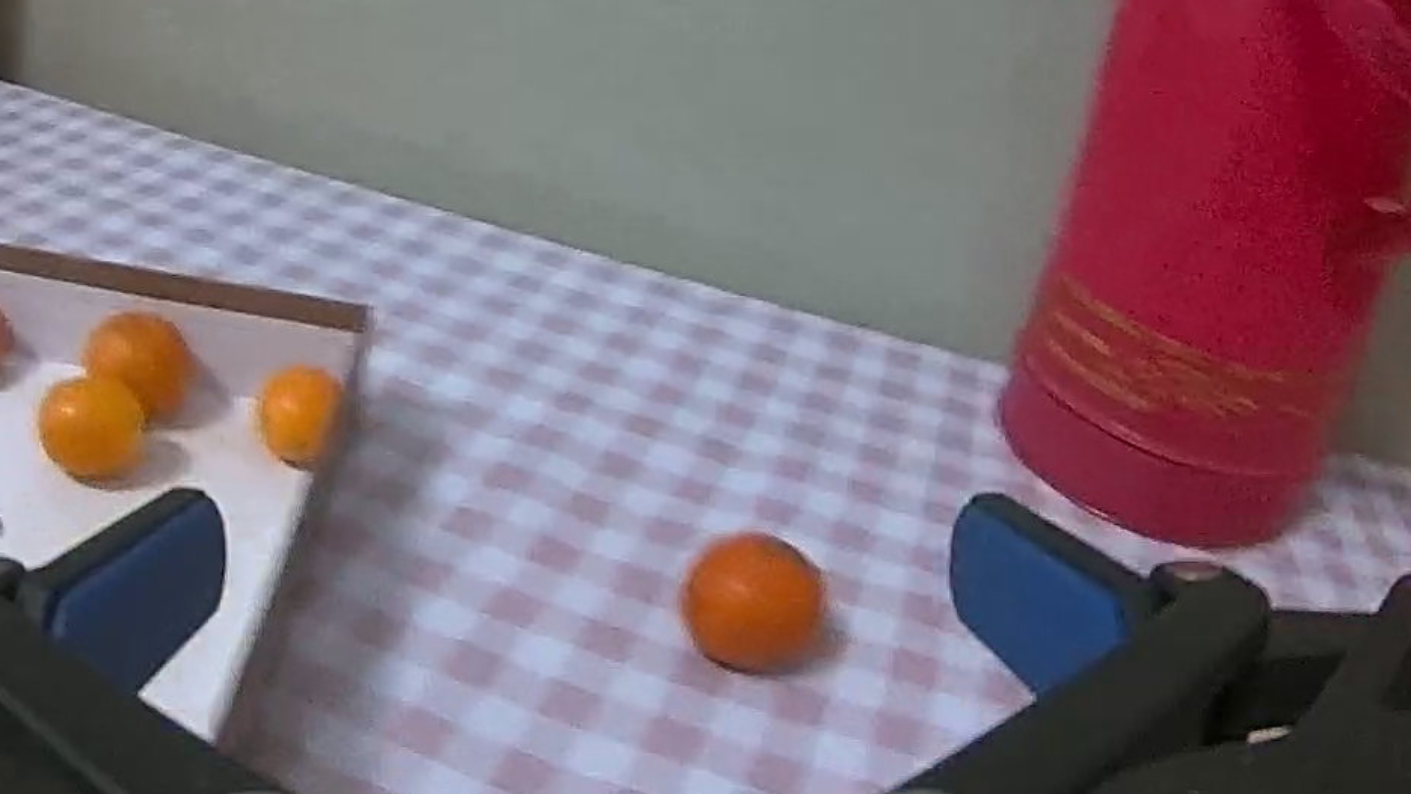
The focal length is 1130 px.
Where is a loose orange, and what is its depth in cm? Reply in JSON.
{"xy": [752, 601], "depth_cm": 30.0}
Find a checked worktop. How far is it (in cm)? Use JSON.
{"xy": [620, 360], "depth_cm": 47.5}
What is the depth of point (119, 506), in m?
0.329
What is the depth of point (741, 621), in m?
0.299
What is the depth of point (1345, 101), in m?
0.324
